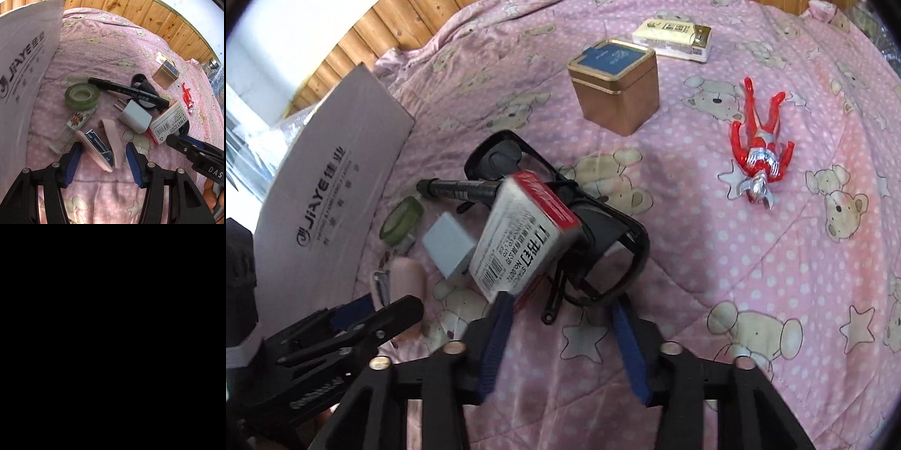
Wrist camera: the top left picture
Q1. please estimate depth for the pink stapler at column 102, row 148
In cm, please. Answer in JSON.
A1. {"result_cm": 10.9}

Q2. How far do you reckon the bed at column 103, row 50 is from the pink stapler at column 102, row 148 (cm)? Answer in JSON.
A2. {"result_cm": 22.6}

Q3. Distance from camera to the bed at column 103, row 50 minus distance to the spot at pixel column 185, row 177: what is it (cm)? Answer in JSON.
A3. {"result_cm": 17.5}

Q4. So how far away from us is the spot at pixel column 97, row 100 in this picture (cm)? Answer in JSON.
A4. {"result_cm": 13.8}

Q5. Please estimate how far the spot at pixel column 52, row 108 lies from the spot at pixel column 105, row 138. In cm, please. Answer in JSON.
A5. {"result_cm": 8.2}

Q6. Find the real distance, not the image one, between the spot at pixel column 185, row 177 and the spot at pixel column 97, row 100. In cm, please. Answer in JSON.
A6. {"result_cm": 13.0}

